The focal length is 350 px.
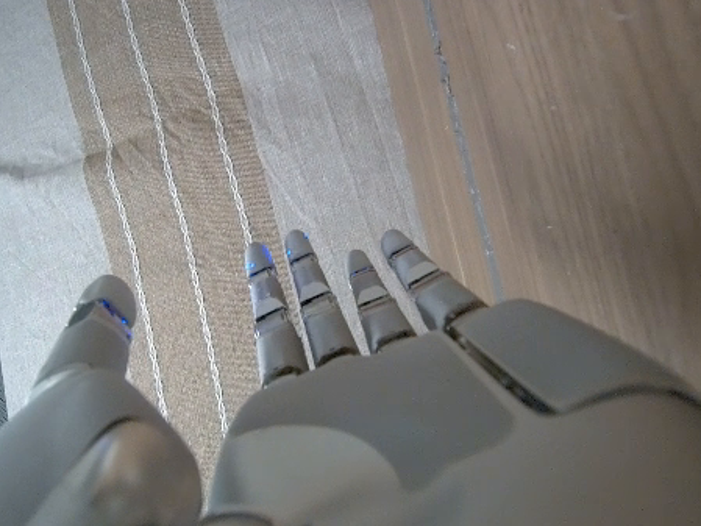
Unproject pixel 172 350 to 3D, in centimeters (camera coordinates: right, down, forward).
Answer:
(-30.9, 13.9, 55.6)

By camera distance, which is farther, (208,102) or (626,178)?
(208,102)

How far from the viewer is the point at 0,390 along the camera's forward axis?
1.076 metres

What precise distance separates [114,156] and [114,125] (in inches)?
2.25

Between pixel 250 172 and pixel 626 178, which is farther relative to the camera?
pixel 250 172

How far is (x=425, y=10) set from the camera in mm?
303

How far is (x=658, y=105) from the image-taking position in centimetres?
11.8

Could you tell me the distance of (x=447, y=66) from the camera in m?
0.283

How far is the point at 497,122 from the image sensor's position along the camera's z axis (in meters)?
0.221

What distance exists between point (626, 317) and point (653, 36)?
8.9 cm

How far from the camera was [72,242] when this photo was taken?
1.874 ft

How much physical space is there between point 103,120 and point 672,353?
76.8 cm

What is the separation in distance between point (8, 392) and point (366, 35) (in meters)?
0.880

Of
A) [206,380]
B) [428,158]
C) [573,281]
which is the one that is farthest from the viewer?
[206,380]

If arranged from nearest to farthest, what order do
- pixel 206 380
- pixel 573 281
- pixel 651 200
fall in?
pixel 651 200
pixel 573 281
pixel 206 380

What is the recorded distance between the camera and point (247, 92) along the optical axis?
0.569 meters

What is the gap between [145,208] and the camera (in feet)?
1.850

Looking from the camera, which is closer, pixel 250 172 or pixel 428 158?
pixel 428 158

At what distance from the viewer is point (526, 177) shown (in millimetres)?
202

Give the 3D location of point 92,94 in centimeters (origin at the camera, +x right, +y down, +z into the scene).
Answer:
(-48.4, -29.3, 58.5)

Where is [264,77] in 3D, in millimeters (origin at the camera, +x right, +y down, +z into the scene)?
(-146, -286, 570)

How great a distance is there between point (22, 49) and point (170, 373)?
26.26 inches

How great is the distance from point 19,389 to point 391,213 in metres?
0.751
